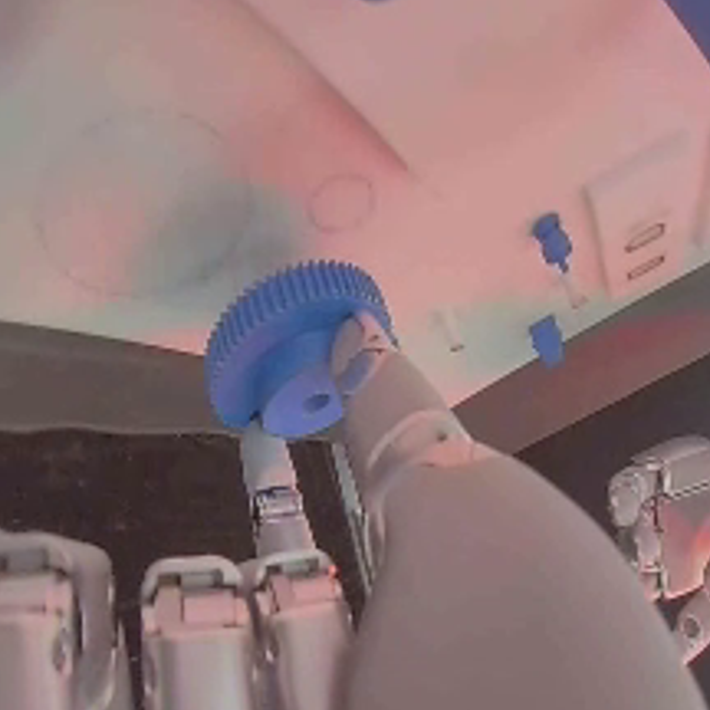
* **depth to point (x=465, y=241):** 198mm
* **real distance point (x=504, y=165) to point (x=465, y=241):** 40mm
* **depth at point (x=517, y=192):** 178mm
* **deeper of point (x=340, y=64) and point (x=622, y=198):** point (x=622, y=198)
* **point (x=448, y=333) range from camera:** 258mm
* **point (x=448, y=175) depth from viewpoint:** 144mm
